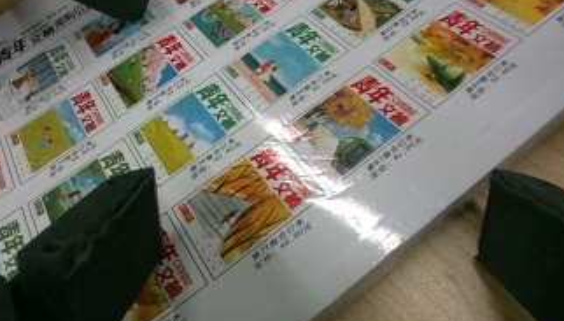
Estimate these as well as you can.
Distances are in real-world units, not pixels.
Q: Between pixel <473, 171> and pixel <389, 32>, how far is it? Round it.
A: approx 5 centimeters
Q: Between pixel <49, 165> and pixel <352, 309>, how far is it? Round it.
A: approx 10 centimeters
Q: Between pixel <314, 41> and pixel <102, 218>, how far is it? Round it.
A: approx 9 centimeters
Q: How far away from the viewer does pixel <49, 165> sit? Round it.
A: That's 12 centimeters.
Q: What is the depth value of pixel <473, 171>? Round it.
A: Its depth is about 9 centimeters.
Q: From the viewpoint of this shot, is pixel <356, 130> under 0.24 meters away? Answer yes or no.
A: Yes.
